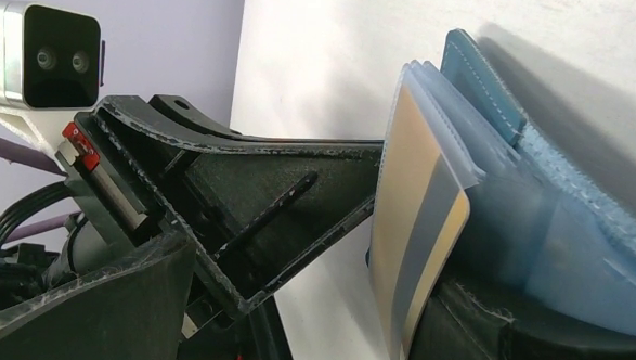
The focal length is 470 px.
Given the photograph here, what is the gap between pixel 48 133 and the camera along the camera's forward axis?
0.601 ft

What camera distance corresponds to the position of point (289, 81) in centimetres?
35.0

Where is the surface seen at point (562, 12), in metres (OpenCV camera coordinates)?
(0.062, -0.042, 0.121)

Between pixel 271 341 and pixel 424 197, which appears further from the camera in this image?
pixel 271 341

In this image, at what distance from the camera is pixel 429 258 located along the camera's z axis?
0.342 ft

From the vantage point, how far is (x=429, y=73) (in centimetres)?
13.0

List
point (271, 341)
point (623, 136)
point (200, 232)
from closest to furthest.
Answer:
point (623, 136) → point (200, 232) → point (271, 341)

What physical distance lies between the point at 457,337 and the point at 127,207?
13.5 centimetres

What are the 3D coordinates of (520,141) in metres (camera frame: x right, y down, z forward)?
(0.048, -0.009, 0.113)

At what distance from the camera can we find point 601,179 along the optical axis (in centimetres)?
10.8

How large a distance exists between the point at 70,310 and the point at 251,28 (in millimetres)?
456

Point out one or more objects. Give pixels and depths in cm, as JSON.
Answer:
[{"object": "raised card", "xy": [405, 206], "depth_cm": 12.0}, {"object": "holder", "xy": [533, 228], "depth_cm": 10.1}]

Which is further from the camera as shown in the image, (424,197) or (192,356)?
(192,356)

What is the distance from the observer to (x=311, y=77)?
0.302 meters

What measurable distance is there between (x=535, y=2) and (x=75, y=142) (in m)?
0.166

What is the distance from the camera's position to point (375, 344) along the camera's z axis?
20.4 cm

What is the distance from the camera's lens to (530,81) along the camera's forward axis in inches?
5.12
